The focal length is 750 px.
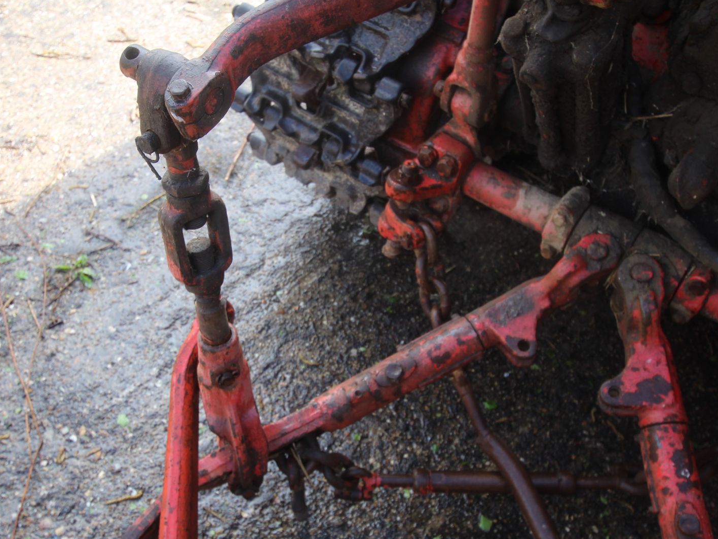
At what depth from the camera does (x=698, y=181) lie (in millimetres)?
1915

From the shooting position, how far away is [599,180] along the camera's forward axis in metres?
2.34

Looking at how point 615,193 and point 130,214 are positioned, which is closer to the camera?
point 615,193

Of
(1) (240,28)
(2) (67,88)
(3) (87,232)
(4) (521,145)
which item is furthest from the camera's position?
(2) (67,88)

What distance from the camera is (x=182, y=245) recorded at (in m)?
1.50

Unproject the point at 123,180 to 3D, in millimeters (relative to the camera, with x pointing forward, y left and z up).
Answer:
(3398, 1078, 406)

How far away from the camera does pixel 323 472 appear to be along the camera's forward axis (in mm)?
2062

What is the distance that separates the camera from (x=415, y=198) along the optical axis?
237 cm

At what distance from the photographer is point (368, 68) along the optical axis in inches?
95.1

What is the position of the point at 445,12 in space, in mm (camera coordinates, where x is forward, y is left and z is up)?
(2480, -276, 828)

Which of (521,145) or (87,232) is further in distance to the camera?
(87,232)

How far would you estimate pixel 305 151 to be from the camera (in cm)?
261

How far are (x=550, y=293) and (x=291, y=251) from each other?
1.32 metres

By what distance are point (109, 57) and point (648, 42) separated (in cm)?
287

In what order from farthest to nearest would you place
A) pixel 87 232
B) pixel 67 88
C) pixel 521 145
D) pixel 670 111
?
pixel 67 88
pixel 87 232
pixel 521 145
pixel 670 111

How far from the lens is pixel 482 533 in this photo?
2.34 meters

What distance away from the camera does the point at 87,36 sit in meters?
4.13

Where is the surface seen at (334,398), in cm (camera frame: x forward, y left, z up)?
(206, 7, -35)

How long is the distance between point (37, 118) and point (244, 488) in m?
2.48

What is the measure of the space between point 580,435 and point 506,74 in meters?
1.21

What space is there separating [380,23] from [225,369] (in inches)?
49.7

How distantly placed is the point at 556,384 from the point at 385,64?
1.25m

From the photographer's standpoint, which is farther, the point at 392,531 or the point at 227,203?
the point at 227,203
